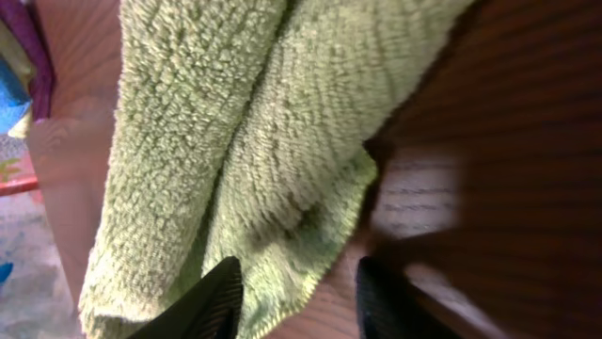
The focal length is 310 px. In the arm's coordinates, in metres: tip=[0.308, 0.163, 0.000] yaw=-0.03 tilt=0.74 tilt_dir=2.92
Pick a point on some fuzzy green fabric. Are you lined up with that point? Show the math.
Fuzzy green fabric: pixel (264, 81)
Spot straight below the gripper: (308, 272)
Offset right in the image ≈ -0.010 m
Offset up in the image ≈ 0.060 m
Image right, in the arm's axes = (cos(yaw), sin(yaw)) = (cos(-0.03), sin(-0.03)) = (1.000, -0.030)
Image up, in the arm's axes = (-sin(yaw), cos(yaw)) = (0.030, 1.000)
Move = offset right × image right + offset up × image up = -0.010 × (1.000, -0.030) + 0.060 × (0.030, 1.000) = (-0.008, 0.060) m
Target = tip + move = (0.308, 0.163) + (-0.008, 0.060) = (0.300, 0.223) m
Distance to move = √((-0.008)² + 0.060²) = 0.061 m
Lined up (within 0.02 m)? 0.061 ≥ 0.02, so no
